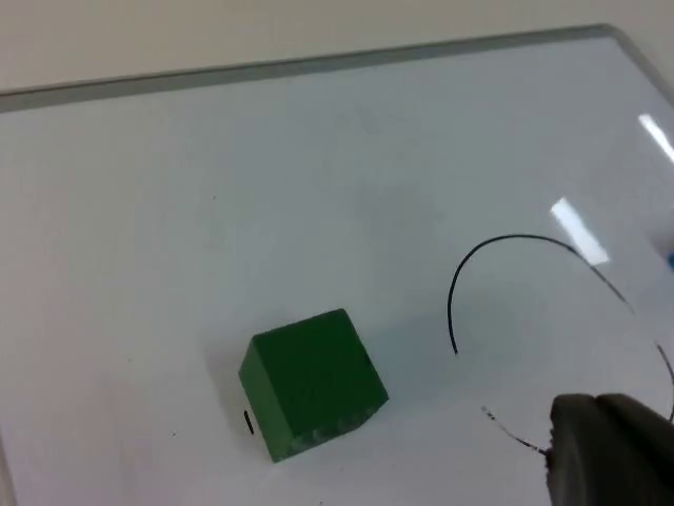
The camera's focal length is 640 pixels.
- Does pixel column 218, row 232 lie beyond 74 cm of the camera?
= no
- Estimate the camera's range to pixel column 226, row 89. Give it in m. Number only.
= 0.440
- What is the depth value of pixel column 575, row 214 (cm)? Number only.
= 46.1
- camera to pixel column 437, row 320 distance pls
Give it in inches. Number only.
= 15.1
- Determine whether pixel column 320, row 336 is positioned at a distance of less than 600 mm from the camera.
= yes
